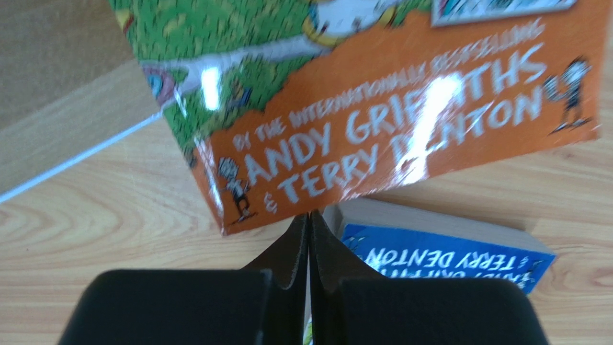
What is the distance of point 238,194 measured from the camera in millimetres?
102

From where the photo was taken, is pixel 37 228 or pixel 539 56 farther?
pixel 37 228

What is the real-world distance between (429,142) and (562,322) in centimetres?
23.9

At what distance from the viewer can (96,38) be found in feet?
0.372

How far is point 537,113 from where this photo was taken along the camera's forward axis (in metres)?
0.098

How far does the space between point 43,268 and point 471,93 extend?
21.2cm

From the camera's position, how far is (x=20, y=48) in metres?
0.111

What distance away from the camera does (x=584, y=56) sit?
3.61 inches

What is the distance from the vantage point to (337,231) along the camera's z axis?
5.62 inches

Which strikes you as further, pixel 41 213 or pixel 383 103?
pixel 41 213

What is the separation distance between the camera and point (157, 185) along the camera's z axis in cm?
14.9

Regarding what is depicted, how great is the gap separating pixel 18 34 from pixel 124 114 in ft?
0.133

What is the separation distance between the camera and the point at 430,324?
31mm

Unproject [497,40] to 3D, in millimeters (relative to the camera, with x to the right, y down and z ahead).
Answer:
(54, -39, 90)

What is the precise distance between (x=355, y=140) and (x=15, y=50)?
0.413ft

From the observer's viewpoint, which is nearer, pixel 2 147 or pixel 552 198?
pixel 2 147

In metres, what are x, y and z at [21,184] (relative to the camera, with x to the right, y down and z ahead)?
(-0.131, 0.004, 0.139)

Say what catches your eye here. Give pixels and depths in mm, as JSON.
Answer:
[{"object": "orange book", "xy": [373, 108], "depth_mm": 95}]
